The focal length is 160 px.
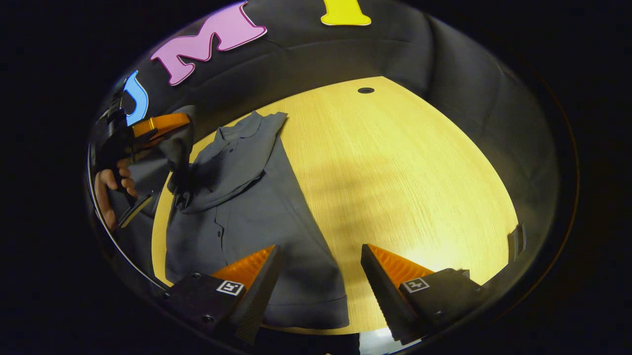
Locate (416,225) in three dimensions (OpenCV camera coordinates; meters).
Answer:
(0.136, 0.067, 0.179)

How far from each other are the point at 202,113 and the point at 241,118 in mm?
171

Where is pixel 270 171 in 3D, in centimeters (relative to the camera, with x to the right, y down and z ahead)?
(-9.1, -2.3, 30.4)

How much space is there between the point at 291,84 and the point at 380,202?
51.8 centimetres

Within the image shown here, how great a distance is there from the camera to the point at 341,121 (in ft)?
1.129

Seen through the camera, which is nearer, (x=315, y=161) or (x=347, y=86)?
(x=315, y=161)

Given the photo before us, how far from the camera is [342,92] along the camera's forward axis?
16.91 inches

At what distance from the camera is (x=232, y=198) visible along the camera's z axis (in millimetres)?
302

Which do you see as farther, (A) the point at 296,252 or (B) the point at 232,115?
(B) the point at 232,115

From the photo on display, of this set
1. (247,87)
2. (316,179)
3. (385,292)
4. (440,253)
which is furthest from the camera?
(247,87)

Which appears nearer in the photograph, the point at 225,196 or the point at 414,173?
the point at 414,173

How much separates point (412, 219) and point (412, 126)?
224 millimetres

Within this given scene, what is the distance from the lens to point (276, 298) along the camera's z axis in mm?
170

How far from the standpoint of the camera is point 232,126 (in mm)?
499

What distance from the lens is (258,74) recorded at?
36.9cm

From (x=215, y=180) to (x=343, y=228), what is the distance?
348 mm

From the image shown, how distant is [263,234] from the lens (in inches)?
9.41

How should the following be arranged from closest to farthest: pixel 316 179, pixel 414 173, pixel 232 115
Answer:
pixel 414 173, pixel 316 179, pixel 232 115

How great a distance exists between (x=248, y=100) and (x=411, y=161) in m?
0.563

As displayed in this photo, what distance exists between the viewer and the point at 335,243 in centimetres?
20.3

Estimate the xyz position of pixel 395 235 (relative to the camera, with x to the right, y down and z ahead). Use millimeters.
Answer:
(105, 82, 183)

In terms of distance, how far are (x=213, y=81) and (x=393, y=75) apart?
641mm

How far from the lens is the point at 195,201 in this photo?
31.4 centimetres
